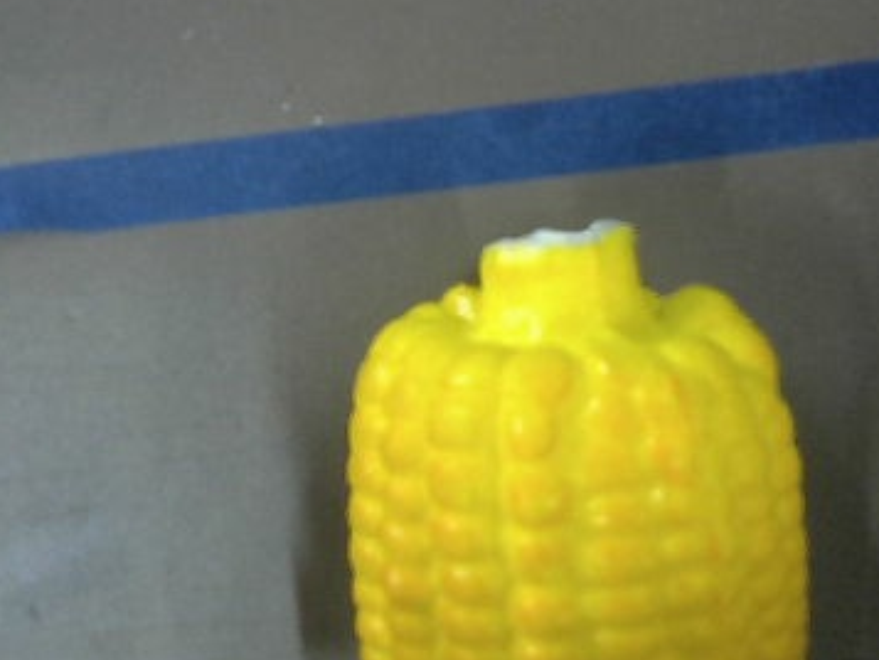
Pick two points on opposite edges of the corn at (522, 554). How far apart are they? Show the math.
Physical size ≈ 5.0 cm
Edges: (350, 554), (803, 554)
Size in pixels = 803 − 350 = 453 px
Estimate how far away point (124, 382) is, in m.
0.156
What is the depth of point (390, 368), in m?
0.125
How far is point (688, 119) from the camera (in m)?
0.147
